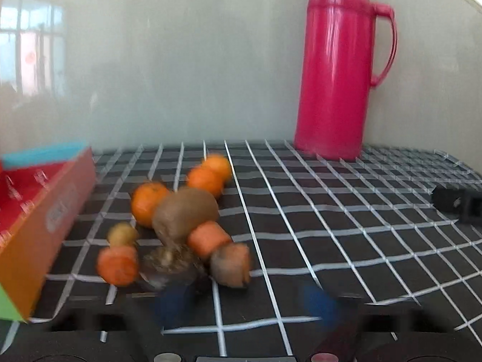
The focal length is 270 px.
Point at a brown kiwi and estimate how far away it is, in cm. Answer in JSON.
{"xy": [186, 214], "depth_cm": 20.4}
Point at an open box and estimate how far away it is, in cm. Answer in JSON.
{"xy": [42, 218], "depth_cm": 17.6}
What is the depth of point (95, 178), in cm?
32.2
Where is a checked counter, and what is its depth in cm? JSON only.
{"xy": [336, 257], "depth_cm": 23.0}
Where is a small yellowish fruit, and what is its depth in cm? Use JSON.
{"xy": [122, 234], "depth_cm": 20.2}
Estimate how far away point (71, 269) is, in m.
0.190
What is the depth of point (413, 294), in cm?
19.0
